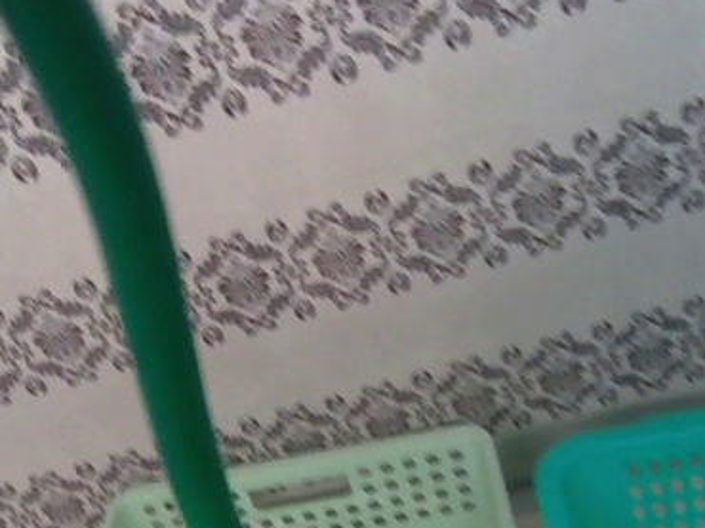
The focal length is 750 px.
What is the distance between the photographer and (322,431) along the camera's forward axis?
505 mm

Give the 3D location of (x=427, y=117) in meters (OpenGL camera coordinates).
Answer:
(0.039, 0.078, -0.410)

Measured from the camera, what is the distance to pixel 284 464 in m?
0.477

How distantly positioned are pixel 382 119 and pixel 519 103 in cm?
7.4

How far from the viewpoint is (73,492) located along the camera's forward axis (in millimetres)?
502

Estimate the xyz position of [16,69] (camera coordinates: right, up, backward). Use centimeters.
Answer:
(-16.9, 9.8, -36.8)

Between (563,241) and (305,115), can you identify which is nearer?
(305,115)

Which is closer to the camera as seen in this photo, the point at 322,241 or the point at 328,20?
the point at 328,20

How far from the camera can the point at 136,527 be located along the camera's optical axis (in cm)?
48.7

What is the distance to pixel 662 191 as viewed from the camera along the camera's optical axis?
17.74 inches

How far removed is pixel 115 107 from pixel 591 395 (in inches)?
20.60

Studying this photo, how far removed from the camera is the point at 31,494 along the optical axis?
1.635 ft

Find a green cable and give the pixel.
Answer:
(128,279)

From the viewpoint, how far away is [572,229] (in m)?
0.455

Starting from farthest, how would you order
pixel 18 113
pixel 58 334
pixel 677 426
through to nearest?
pixel 58 334 > pixel 677 426 > pixel 18 113

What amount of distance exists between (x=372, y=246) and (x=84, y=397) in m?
0.208

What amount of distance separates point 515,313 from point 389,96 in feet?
0.539

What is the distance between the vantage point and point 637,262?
1.551 feet
